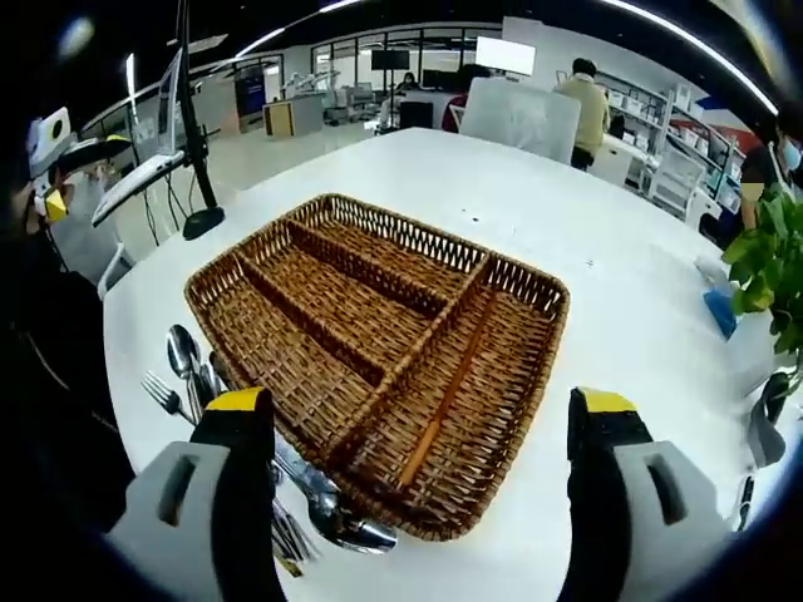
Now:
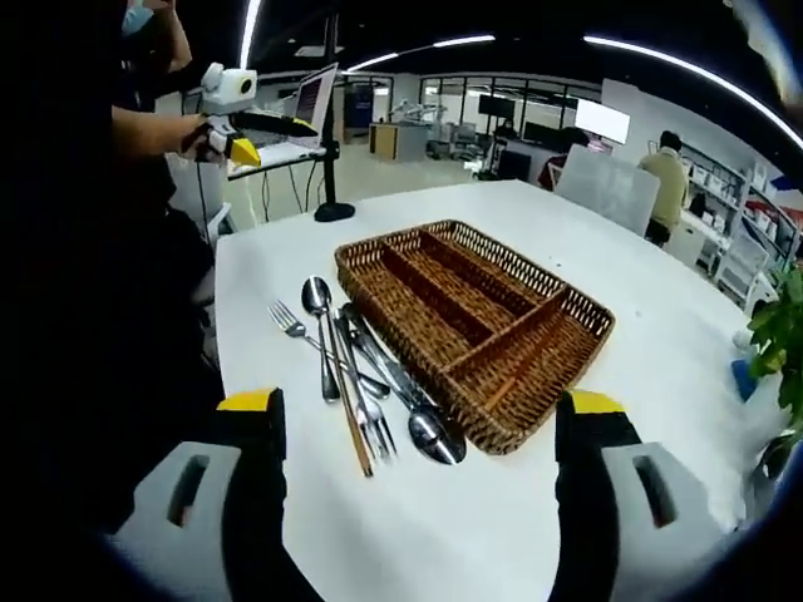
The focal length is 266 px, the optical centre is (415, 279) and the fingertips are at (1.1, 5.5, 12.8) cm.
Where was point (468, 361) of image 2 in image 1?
[367, 415]
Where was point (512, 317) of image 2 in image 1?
[420, 321]
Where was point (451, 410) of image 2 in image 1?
[353, 499]
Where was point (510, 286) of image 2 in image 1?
[406, 275]
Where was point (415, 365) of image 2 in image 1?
[300, 434]
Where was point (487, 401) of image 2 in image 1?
[406, 466]
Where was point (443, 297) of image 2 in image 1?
[311, 322]
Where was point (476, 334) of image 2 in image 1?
[368, 368]
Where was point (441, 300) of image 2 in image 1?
[310, 325]
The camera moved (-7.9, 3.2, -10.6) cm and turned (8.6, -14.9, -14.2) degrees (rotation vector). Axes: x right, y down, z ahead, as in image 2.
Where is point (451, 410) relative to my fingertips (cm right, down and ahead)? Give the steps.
Same point in image 1: (353, 499)
Lens distortion: too large to triangulate
Estimated depth ≈ 23.0 cm
Right of the camera ≈ 3.4 cm
Down from the camera ≈ 12.5 cm
Offset = (right, down, depth) − fingertips = (3.4, 12.5, 23.0) − (1.1, 5.5, 12.8) = (2.3, 7.0, 10.2) cm
Between the fingers? no
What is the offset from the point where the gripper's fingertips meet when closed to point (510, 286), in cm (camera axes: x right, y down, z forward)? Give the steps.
Same point in image 1: (406, 275)
Lens distortion: too large to triangulate
Estimated depth ≈ 34.6 cm
Right of the camera ≈ 12.9 cm
Down from the camera ≈ 0.9 cm
Offset = (right, down, depth) − fingertips = (12.9, 0.9, 34.6) − (1.1, 5.5, 12.8) = (11.8, -4.6, 21.8) cm
Between the fingers? no
